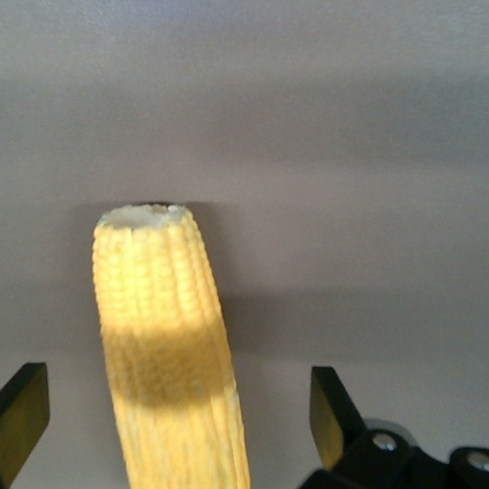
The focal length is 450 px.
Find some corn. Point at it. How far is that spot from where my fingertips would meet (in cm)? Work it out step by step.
Where the fingertips would meet: pixel (183, 376), depth ≈ 16.4 cm
Corn: pixel (162, 328), depth ≈ 15.1 cm
Forward = object depth − fingertip depth = 15.1 − 16.4 = -1.3 cm
Right of the fingertips ≈ -0.6 cm
Down from the fingertips ≈ -2.1 cm
Total distance = √(forward² + right² + down²) = √((-1.3)² + (-0.6)² + (-2.1)²) = 2.5 cm
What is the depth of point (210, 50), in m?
0.156
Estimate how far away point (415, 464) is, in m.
0.100
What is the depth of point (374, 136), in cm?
16.2
